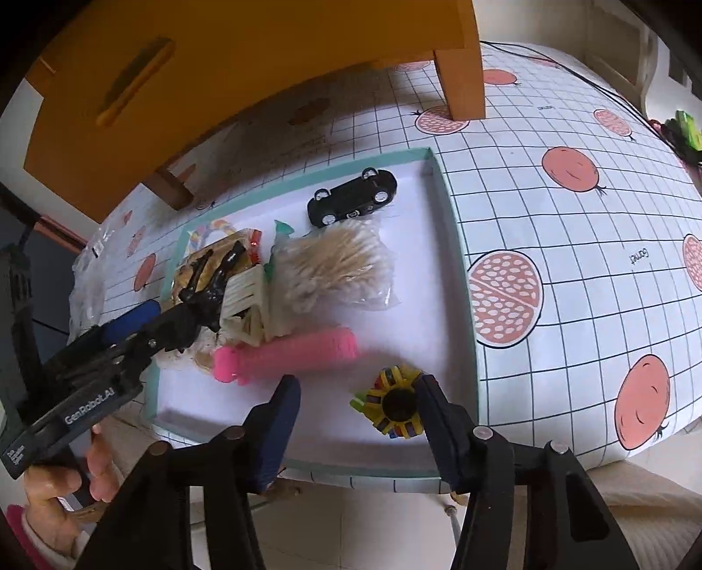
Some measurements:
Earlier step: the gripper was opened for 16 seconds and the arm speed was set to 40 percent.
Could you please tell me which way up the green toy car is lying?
The toy car is black, not green.
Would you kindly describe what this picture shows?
A black gripper reaches over a shallow tray of assorted small items on a table with a grid and fruit patterned cover, while a hand holds another black device at the left.
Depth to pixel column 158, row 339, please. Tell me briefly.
Depth: 0.155 meters.
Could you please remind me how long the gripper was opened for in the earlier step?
The gripper was opened for 16 seconds.
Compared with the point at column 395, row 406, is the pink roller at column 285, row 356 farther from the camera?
yes
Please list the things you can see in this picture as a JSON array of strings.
["toy car", "pink cylindrical object", "clear bag of pale strands", "round yellow multicoloured object", "shallow tray", "patterned tablecloth", "black gripper", "hand"]
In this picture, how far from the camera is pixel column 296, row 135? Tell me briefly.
About 0.325 meters from the camera.
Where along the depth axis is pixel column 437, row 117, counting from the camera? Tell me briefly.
Close to 0.251 meters.
